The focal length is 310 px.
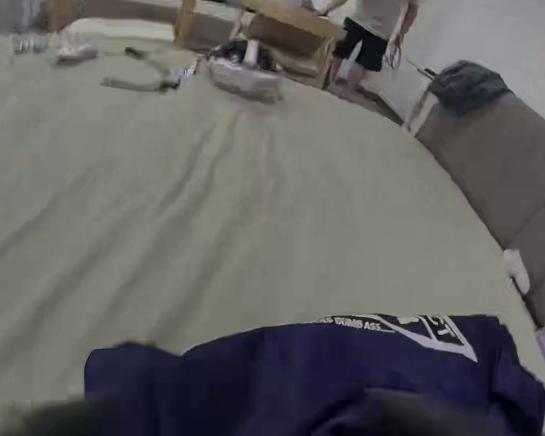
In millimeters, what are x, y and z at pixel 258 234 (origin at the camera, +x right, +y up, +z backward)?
(-16, -20, -367)

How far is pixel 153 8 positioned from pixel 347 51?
161.7 cm

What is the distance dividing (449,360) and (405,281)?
0.476ft

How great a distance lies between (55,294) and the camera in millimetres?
214

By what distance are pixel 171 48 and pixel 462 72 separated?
970 millimetres

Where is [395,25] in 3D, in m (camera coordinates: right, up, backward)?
(1.096, 1.702, -2.292)

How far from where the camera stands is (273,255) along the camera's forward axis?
352 mm

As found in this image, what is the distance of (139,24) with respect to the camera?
1.135m

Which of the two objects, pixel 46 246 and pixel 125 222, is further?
pixel 125 222

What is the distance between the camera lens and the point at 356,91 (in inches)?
148.47

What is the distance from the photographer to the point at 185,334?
0.241m

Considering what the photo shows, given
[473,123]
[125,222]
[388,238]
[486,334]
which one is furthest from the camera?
[473,123]

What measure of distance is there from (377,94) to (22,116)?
408.5cm

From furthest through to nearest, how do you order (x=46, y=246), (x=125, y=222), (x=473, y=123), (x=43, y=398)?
(x=473, y=123) > (x=125, y=222) > (x=46, y=246) > (x=43, y=398)

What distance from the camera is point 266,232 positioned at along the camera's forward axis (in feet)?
1.229

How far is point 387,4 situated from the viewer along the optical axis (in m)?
2.171

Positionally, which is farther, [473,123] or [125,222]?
[473,123]

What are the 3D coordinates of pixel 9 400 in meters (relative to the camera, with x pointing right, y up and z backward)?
(-0.186, -0.123, -0.138)

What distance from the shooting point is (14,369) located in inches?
6.10

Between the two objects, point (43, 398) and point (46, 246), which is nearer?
point (43, 398)

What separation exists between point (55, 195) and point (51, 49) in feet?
2.121

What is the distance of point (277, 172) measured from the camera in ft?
1.606

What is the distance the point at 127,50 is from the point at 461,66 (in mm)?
1086
